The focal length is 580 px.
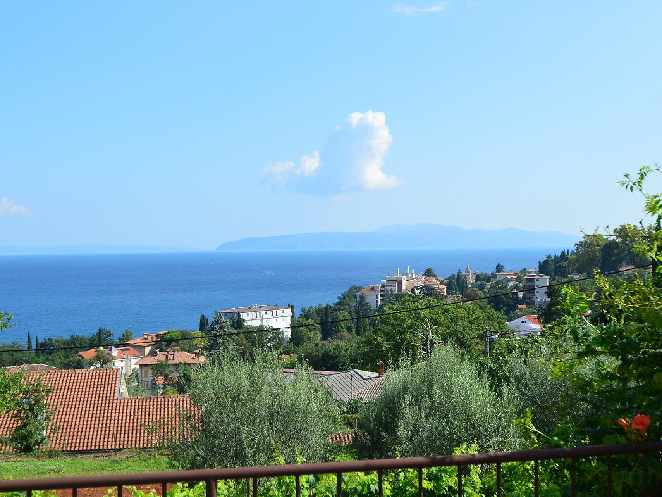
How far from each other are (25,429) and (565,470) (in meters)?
18.1

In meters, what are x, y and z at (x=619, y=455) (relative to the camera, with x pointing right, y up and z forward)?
(1.05, -0.75, 2.08)

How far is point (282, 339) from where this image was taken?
67.2m

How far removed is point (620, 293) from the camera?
2.56 m

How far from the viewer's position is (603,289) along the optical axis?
266 centimetres

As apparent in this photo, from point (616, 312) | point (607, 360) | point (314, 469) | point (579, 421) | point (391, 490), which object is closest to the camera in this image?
point (314, 469)

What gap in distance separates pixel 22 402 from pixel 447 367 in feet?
41.6

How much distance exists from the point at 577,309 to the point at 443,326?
3648cm

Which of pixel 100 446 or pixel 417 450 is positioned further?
pixel 100 446

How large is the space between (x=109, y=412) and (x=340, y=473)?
72.1 feet

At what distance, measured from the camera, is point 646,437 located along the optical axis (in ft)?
7.14

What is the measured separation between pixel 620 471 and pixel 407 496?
10.2ft

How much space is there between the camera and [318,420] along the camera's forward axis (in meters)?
11.1

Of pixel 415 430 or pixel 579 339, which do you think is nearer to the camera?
pixel 579 339

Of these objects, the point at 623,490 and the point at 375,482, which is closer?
the point at 623,490

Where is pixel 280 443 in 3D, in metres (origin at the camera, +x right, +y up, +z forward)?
(-0.93, -3.59, 10.58)

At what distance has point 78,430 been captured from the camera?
20409mm

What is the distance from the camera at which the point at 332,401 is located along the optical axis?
12.4 meters

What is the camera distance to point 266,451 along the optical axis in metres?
10.4

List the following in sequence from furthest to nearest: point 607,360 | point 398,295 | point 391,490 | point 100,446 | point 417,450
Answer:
point 398,295, point 100,446, point 417,450, point 607,360, point 391,490

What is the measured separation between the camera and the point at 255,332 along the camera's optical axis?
1749cm

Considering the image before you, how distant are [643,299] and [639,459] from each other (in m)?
0.69

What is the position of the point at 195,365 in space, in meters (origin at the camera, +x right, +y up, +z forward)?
(-2.89, -2.49, 12.27)
